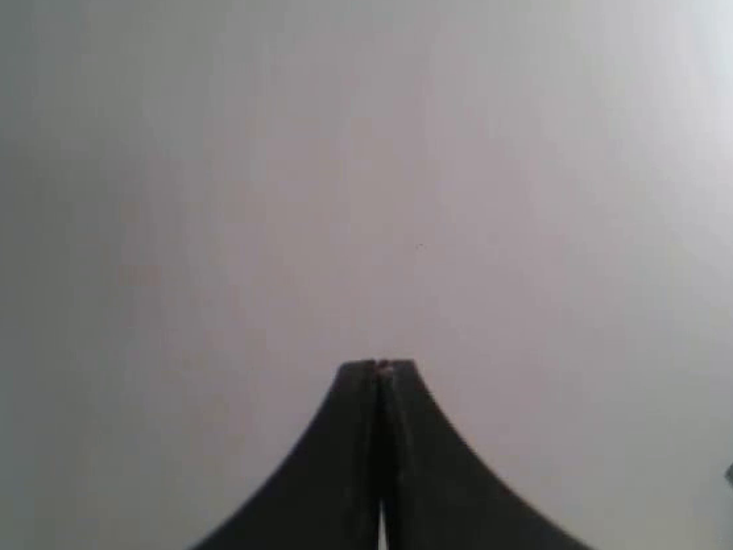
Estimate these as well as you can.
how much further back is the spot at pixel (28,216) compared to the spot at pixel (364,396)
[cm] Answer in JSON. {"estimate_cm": 43.4}
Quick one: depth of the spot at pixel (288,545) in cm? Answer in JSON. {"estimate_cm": 6.8}
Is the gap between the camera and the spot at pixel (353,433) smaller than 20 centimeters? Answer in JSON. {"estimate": true}
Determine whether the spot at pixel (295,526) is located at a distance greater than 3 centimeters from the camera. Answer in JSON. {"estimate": true}
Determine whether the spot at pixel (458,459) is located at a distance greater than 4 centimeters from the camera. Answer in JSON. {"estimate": true}
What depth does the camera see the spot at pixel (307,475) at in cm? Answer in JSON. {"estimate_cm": 8.4}
